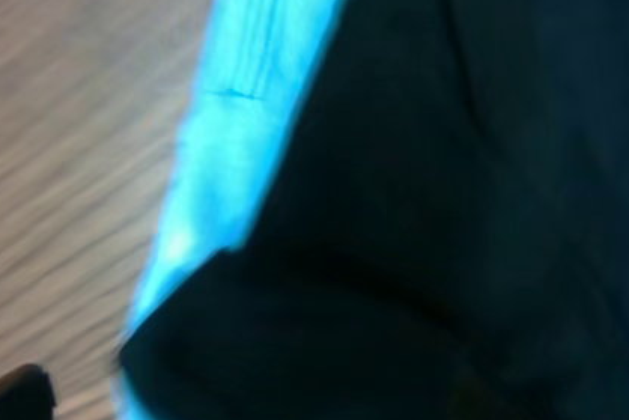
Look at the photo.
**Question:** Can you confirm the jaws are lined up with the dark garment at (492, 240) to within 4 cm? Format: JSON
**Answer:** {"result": false}

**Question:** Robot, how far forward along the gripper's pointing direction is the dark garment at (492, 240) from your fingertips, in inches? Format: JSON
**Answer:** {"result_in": 2.6}

